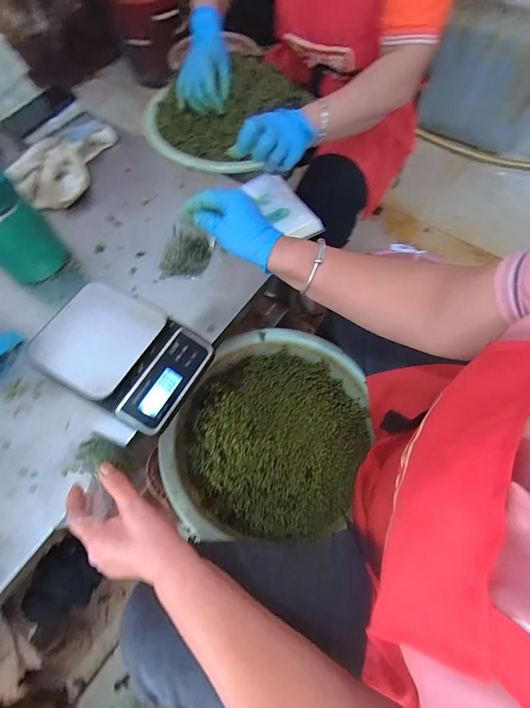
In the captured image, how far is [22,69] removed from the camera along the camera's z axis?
2.227 feet

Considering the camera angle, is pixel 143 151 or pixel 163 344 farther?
pixel 143 151

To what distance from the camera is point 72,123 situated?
679mm

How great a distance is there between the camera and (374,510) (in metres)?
0.419

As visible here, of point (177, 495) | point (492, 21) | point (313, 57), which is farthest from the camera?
point (492, 21)

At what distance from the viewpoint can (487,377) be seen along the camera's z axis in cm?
24.7

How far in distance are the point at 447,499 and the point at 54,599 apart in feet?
2.201

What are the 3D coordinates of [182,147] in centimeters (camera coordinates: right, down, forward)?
(-17.5, -43.8, 70.8)

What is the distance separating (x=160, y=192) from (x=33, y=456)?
1.604ft

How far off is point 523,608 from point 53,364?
0.496m

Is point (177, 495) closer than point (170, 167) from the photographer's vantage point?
Yes

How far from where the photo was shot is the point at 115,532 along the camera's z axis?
12.48 inches

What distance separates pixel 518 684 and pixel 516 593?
36 millimetres

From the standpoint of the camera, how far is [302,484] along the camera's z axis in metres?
0.519

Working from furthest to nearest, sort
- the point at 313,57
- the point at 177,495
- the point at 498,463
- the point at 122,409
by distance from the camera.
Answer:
1. the point at 313,57
2. the point at 177,495
3. the point at 122,409
4. the point at 498,463

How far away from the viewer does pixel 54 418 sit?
45.9 centimetres

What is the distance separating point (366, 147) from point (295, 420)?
55.1 cm

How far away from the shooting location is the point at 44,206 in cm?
62.5

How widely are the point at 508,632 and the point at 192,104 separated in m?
0.839

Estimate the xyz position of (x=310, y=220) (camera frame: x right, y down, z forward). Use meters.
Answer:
(0.079, -0.230, 0.573)

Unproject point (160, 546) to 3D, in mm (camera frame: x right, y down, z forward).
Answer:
(-99, 183, 316)

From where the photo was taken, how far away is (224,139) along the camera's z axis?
67.1cm
